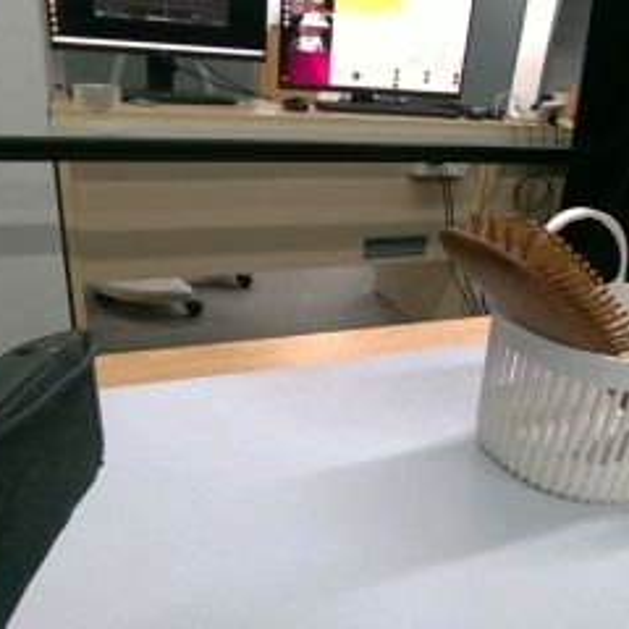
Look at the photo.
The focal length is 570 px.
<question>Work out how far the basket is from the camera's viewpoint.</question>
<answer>31.9 centimetres</answer>
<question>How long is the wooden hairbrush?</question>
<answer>10.2 centimetres</answer>
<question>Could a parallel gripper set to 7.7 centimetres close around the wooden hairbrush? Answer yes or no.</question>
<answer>Yes</answer>
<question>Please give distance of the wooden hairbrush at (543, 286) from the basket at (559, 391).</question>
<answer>7.8 centimetres</answer>
